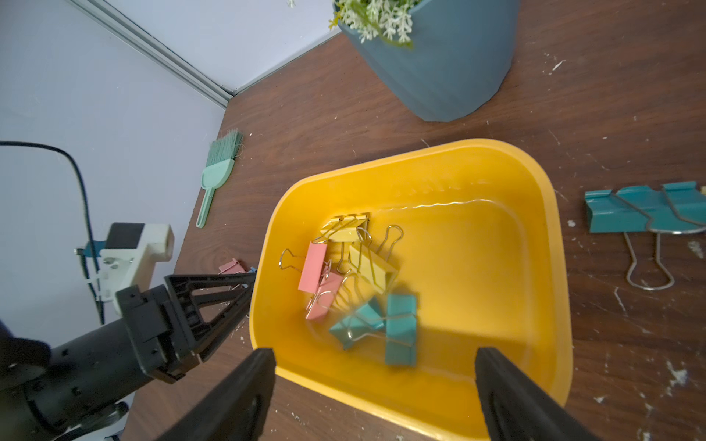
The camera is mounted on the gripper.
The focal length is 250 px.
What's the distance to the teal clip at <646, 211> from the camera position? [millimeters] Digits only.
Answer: 148
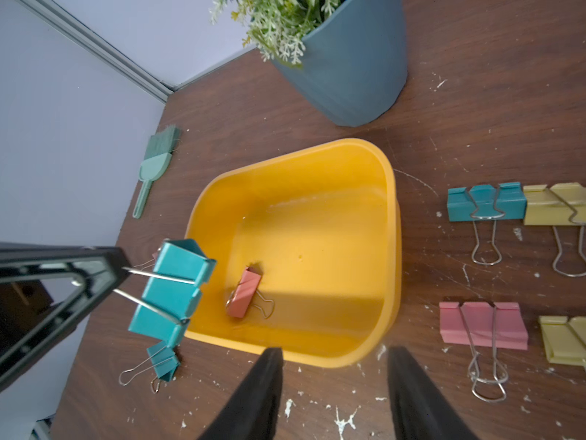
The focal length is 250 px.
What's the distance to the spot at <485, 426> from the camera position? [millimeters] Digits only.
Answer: 146
